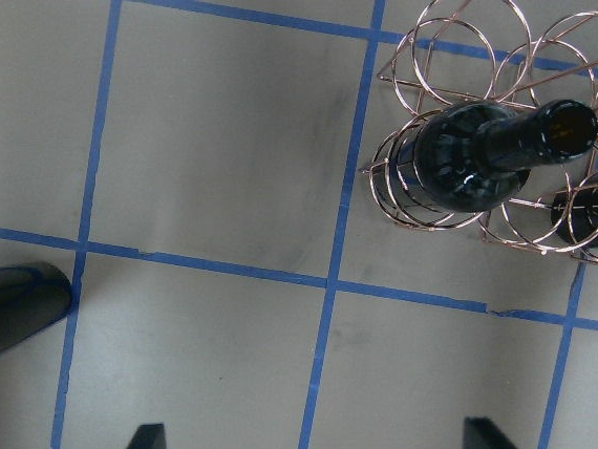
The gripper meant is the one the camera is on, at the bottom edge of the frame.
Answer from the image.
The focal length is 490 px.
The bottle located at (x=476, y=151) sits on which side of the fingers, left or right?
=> right
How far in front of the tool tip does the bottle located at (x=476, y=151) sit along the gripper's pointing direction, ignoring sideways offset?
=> around 13 centimetres
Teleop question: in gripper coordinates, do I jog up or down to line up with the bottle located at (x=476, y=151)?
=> up
